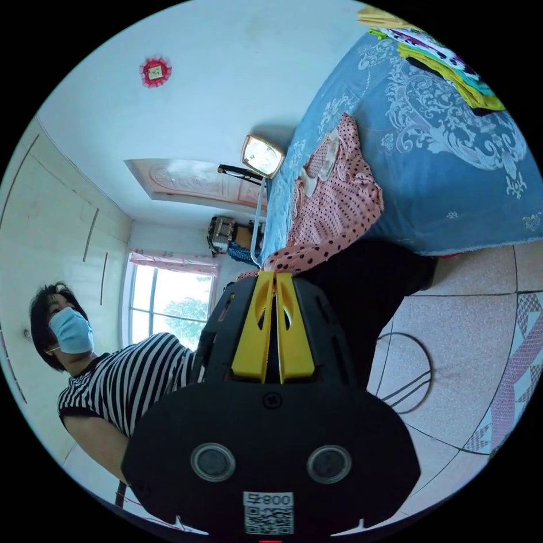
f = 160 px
Kindly provide the distance between point (240, 214) and point (178, 242).
A. 1.6 m B. 3.1 m
Answer: A
Guess how far point (240, 214) is from the lens.
A. 2.4 m B. 0.6 m C. 1.2 m D. 0.3 m
Answer: A
Is point (239, 356) more in the foreground than point (249, 263)?
A. Yes B. No
Answer: A
